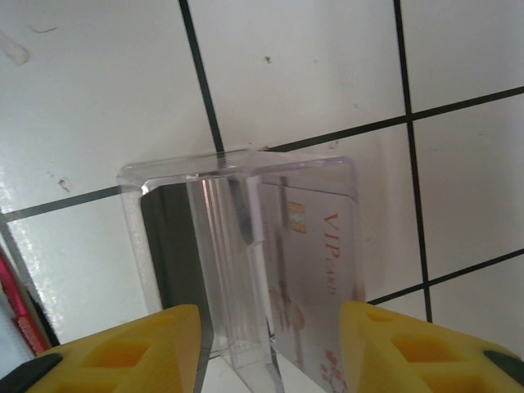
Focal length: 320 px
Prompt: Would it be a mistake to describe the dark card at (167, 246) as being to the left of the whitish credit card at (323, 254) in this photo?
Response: No.

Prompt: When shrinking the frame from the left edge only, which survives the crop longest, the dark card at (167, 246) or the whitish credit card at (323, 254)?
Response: The whitish credit card.

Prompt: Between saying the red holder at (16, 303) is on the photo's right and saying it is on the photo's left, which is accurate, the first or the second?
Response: The second.

